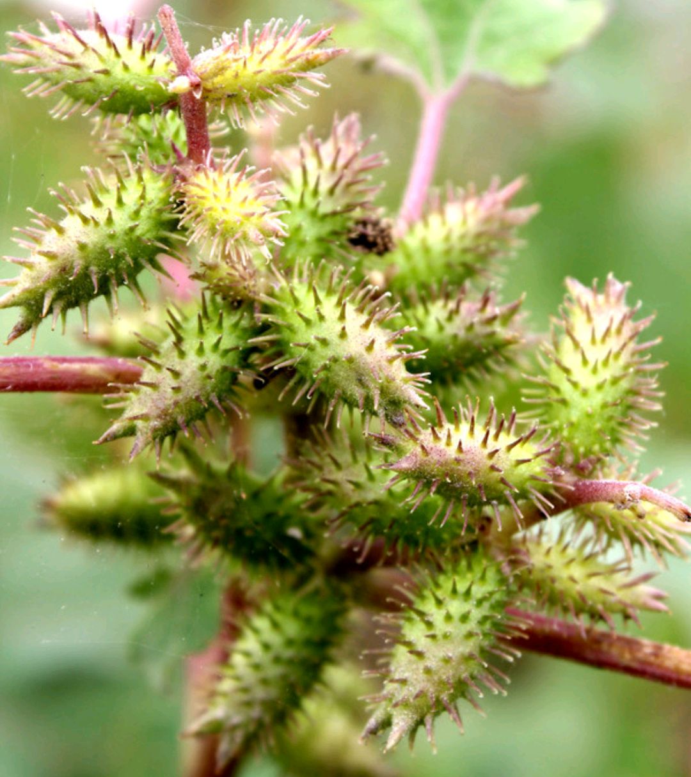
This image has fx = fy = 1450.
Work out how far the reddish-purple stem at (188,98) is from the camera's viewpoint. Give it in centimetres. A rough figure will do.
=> I'd say 11 centimetres.
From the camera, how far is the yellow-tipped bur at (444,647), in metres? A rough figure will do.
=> Roughly 0.12 metres from the viewpoint.
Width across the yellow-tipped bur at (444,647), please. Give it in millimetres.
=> Probably around 11 millimetres.
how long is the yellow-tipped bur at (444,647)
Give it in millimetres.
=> Best guess, 18 millimetres.
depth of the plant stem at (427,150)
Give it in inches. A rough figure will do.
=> Its depth is about 6 inches.
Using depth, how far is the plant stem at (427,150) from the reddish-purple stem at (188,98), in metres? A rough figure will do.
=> Around 0.05 metres, point to point.
